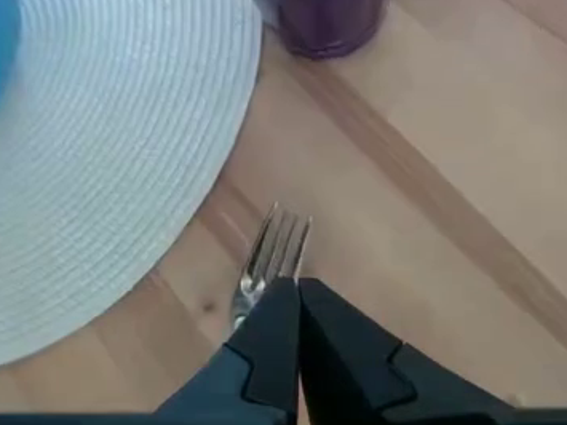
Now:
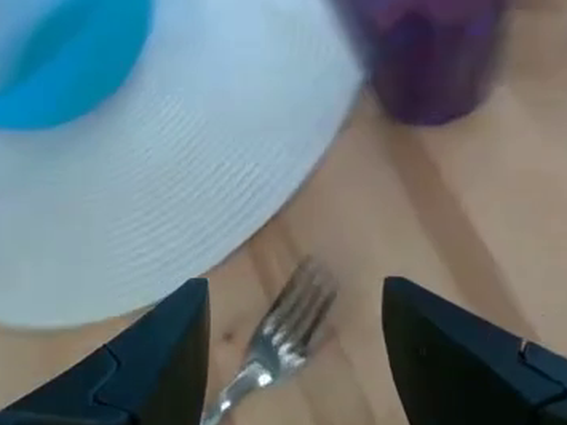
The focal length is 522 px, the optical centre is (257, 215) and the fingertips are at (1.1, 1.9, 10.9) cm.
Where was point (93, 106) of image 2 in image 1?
out of view
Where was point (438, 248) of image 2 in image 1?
[381, 167]
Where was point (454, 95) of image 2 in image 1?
[364, 20]
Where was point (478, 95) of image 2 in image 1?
[379, 17]
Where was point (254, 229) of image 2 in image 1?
[202, 196]
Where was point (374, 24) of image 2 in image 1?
out of view
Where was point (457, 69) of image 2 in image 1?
out of view
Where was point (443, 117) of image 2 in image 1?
[350, 46]
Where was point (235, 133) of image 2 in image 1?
[149, 108]
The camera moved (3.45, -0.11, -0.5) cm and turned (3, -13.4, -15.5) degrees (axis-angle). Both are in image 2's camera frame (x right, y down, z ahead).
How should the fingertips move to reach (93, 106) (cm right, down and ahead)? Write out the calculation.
In image 1: out of view, so can't triangulate
Depth ≈ 31.2 cm
Right of the camera = (x - centre x) * depth / focal length = (93 - 257) * 31.2 / 522 = -9.8 cm
Down from the camera = (y - centre y) * depth / focal length = (106 - 215) * 31.2 / 522 = -6.5 cm
From the fingertips = (right, down, depth) - fingertips = (-9.8, -6.5, 31.2) - (1.1, 1.9, 10.9) = (-10.9, -8.4, 20.3) cm
Between the fingers? no
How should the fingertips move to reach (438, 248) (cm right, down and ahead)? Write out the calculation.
In image 1: (381, 167)
Lens distortion: small
Corrected for the turn = (381, 167) rotated by (-3, 13.4, 15.5) degrees = (524, 247)
Parallax in x = 524 - 438 = 86 px
Pixels from centre = 524 - 257 = 267 px
Depth = (focal length * move right - pixels from centre * move ahead) / parallax = (522 * 3.45 - 267 * (-0.5)) / 86 = (1800.9 - (-133.5)) / 86 = 1934.4 / 86 = 22.5 cm
Right of the camera = (x - centre x) * depth / focal length = (438 - 257) * 22.5 / 522 = 7.8 cm
Down from the camera = (y - centre y) * depth / focal length = (248 - 215) * 22.5 / 522 = 1.4 cm
From the fingertips = (right, down, depth) - fingertips = (7.8, 1.4, 22.5) - (1.1, 1.9, 10.9) = (6.7, -0.5, 11.6) cm
Between the fingers? no
